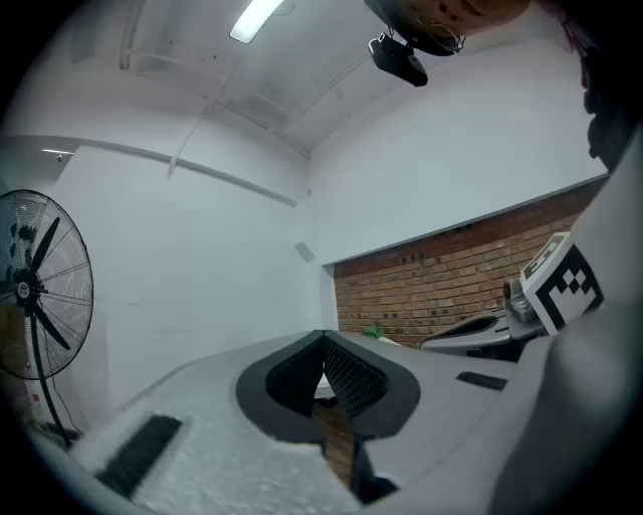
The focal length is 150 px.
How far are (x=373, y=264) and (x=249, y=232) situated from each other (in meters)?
1.09

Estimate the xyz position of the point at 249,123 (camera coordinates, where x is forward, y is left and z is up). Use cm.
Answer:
(134.8, 85.6, 159.6)

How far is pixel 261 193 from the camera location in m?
1.37

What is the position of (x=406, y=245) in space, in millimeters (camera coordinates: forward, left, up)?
(1084, -656, 89)

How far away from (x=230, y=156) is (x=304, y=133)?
1154mm

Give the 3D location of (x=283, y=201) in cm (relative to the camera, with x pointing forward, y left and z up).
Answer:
(154.8, 40.7, 60.0)

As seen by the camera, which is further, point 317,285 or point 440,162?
point 317,285

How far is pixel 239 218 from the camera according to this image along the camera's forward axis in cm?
116.8

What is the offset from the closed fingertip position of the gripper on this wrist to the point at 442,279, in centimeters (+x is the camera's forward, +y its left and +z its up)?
(76.2, -81.8, -9.5)

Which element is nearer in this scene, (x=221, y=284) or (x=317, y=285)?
(x=221, y=284)

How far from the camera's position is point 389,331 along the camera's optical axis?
3.540ft

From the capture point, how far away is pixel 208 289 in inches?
35.15

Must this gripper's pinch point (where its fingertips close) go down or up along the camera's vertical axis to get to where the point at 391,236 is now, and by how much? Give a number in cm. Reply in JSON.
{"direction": "up", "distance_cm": 20.5}

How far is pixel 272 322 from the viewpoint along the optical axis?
45.97 inches

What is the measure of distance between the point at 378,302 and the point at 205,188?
170.6 cm

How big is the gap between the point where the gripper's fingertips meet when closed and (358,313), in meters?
1.32

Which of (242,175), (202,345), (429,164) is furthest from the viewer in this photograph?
(242,175)

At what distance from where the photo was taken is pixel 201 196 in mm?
960

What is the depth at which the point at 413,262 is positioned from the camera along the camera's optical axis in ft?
3.40

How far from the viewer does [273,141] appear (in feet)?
5.12

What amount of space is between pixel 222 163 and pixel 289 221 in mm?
855

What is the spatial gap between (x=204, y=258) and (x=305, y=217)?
3.293 feet

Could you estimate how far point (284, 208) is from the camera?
1.54m

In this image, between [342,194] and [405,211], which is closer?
[405,211]

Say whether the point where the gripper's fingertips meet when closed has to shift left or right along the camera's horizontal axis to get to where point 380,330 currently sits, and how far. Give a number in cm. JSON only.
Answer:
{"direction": "right", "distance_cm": 42.8}

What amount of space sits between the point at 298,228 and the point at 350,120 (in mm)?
1572

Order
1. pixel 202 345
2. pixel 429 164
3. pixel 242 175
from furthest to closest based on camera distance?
pixel 242 175
pixel 429 164
pixel 202 345
